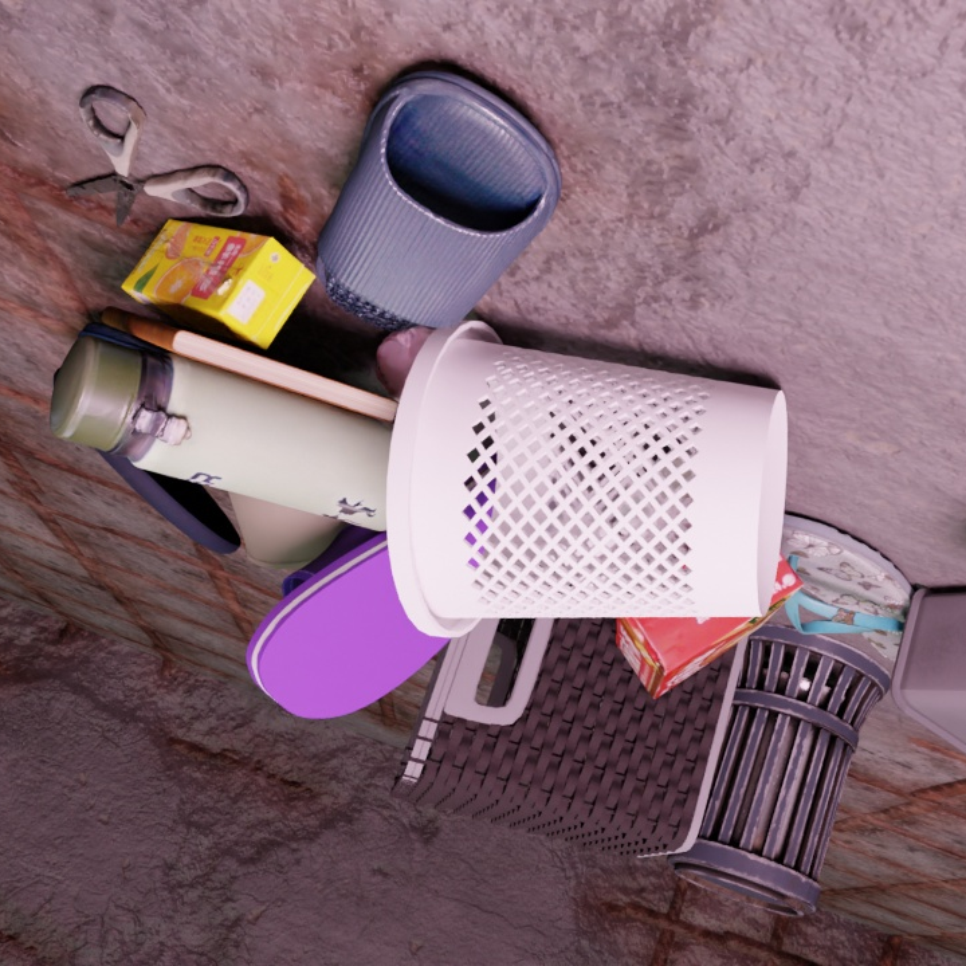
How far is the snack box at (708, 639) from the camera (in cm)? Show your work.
Edges: (629, 665), (788, 561)
Real size parallel to the image plane ≈ 14.1 cm
Size in pixels = √((788 - 629)² + (665 - 561)²) = 190 px
Focal length ≈ 1230 px
Distance = focal length × real size / size in pixels = 1230 × 14.1 / 190 = 91.3 cm
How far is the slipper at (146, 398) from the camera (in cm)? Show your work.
Edges: (55, 432), (247, 382)
Real size parallel to the image plane ≈ 15.3 cm
Size in pixels = √((247 - 55)² + (432 - 382)²) = 198 px
Distance = focal length × real size / size in pixels = 1230 × 15.3 / 198 = 95.0 cm
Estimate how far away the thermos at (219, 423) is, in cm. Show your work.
Edges: (54, 383), (386, 475)
Real size parallel to the image plane ≈ 22.4 cm
Size in pixels = √((386 - 54)² + (475 - 383)²) = 345 px
Distance = focal length × real size / size in pixels = 1230 × 22.4 / 345 = 79.9 cm
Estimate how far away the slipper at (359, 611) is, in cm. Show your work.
Edges: (252, 678), (391, 564)
Real size parallel to the image plane ≈ 13.5 cm
Size in pixels = √((391 - 252)² + (678 - 564)²) = 180 px
Distance = focal length × real size / size in pixels = 1230 × 13.5 / 180 = 92.2 cm
